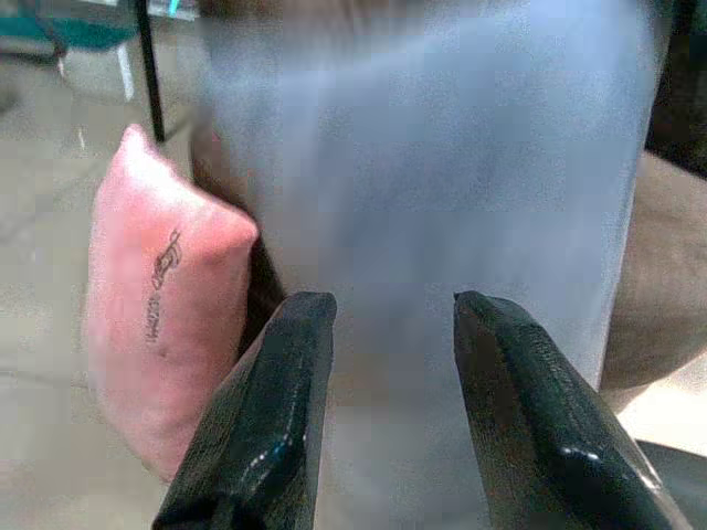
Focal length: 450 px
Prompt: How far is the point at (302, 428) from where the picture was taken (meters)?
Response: 0.060 m.

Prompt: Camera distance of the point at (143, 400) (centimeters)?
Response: 48.4 cm.

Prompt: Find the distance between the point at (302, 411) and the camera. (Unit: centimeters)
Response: 6.1 cm.

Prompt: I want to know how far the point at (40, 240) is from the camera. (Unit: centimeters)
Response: 85.2 cm.

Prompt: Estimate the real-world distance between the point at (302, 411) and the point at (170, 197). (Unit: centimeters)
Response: 40.3 cm.

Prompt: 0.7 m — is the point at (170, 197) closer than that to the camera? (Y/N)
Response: Y.

